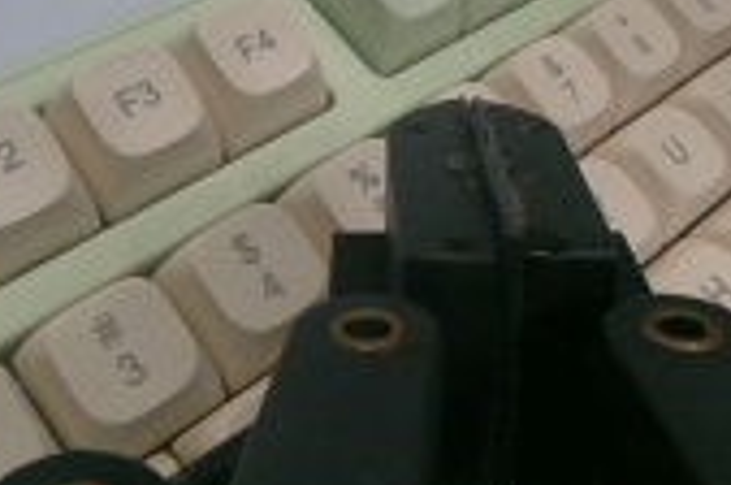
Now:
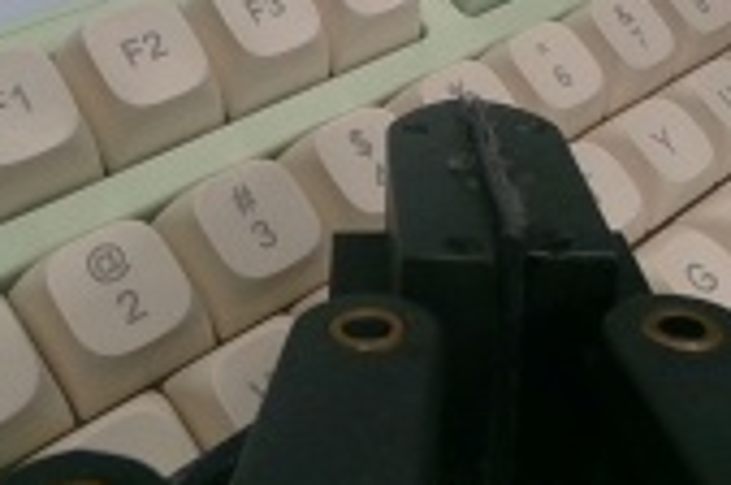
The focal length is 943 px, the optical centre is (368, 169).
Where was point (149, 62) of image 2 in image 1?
[1, 177]
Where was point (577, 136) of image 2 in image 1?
hidden
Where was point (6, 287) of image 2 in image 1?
out of view
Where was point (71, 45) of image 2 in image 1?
out of view
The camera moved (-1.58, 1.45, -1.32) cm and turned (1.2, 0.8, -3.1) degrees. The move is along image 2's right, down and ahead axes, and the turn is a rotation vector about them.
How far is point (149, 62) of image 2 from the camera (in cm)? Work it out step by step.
In image 1: (1, 177)
Lens distortion: small
Without the rotation = (1, 177) rotated by (-1.2, -0.8, 3.1) degrees = (-15, 177)
Shift in x = -15 − 149 = -164 px
Pixels from centre = -15 − 368 = -383 px
Depth = (focal length × move right − pixels from centre × move ahead) ÷ shift = (943 × (-1.58) − (-383) × (-1.32)) ÷ (-164) = (-1489.94 − 505.56) ÷ (-164) = -1995.5 ÷ (-164) = 12.2 cm
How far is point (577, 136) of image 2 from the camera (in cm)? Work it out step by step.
In image 1: hidden, so can't triangulate
Estimated depth ≈ 14.8 cm
